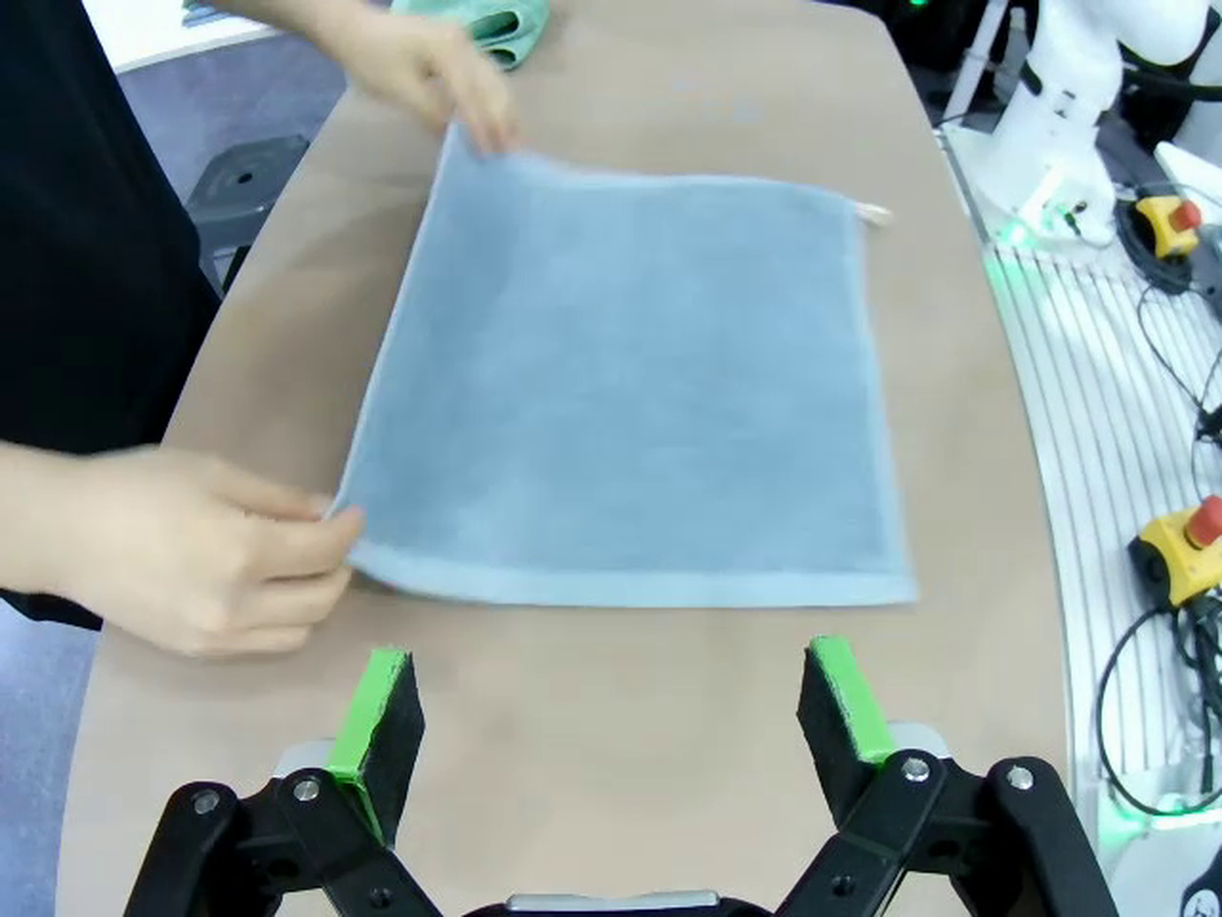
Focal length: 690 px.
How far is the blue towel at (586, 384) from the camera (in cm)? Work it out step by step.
True size ≈ 33.1 cm
Edges: (380, 350), (887, 435)
Size in pixels = √((887 − 380)² + (435 − 350)²) = 514 px
Distance = focal length × true size / size in pixels = 690 × 33.1 / 514 = 44.4 cm
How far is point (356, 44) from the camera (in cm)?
36.8
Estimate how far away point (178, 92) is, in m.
2.143
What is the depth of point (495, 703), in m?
0.342
